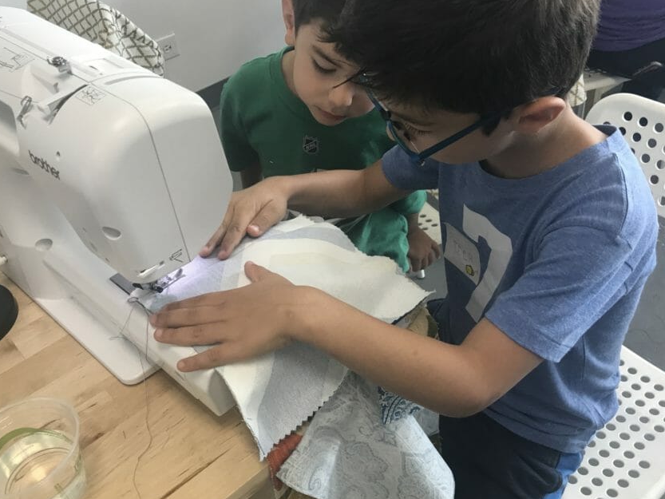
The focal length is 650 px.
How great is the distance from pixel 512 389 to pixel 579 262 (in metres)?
0.28

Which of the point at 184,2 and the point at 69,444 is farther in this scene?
the point at 184,2

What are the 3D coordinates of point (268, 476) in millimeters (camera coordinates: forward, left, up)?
(680, 67, -237)

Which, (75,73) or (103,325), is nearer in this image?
(75,73)

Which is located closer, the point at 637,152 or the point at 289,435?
the point at 289,435

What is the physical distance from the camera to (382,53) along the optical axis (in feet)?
2.08

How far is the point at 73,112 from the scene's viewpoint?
641 mm

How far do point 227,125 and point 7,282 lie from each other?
55 cm

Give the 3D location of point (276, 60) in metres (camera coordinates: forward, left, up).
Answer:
(1.23, 0.11, 0.36)

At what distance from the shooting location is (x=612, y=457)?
3.15 feet

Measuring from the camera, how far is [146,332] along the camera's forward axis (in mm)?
757

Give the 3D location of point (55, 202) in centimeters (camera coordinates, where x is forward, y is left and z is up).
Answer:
(71, 30, 5)

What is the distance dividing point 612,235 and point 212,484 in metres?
0.49

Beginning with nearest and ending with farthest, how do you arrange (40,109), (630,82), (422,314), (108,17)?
(40,109) < (422,314) < (108,17) < (630,82)

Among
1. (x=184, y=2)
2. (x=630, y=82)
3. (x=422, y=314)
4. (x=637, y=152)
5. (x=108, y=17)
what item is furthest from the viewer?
(x=184, y=2)

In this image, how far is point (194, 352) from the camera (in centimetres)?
72

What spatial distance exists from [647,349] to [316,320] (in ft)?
4.61

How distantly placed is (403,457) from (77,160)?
46 cm

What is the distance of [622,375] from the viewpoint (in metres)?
1.09

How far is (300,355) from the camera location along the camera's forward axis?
724mm

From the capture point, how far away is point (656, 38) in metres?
1.93

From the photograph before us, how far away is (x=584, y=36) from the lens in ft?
2.13

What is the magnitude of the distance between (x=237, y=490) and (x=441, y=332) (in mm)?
551
